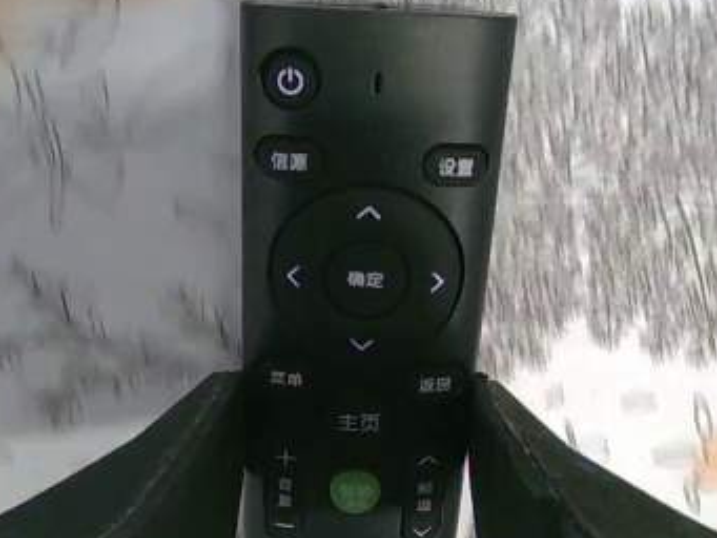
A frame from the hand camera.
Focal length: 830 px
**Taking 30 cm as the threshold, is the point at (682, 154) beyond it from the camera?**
Nope

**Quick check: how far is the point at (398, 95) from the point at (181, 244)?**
About 4.7 cm apart.

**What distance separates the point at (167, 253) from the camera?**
Its depth is about 14.1 cm.

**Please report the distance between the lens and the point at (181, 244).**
Estimated at 14.1 cm.

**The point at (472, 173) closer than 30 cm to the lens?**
Yep

